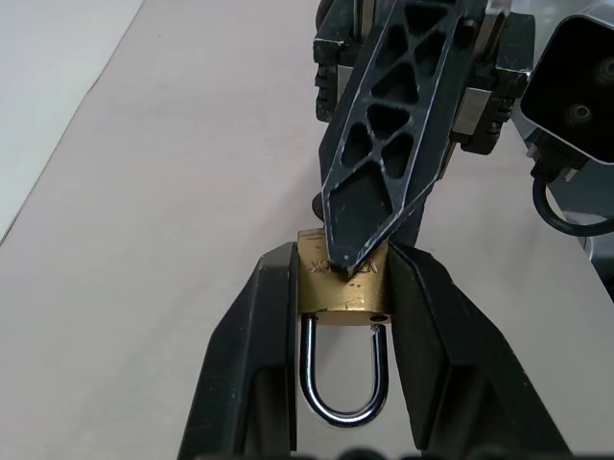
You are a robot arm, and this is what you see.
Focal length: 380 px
- From where the camera stands, is the spot at pixel (169,325) or the padlock at (344,286) closer?
- The padlock at (344,286).
- is the camera less than 20 centimetres away from the spot at pixel (518,364)
Reply YES or NO.
- YES.
- What's the front-to-back distance from the spot at pixel (349,187) to the spot at pixel (88,242), relative to the camera, in centimeters?
- About 17.6 centimetres.
- does the spot at pixel (340,50) sit further than 4 centimetres away from the lens
Reply YES or NO.
- YES.
- In terms of depth, which comes first from the camera: the spot at pixel (477,234) or the spot at pixel (278,273)?
- The spot at pixel (278,273).
- How far off is the spot at pixel (477,234) from the padlock at (344,286), in centimeters?
- About 19.7 centimetres.
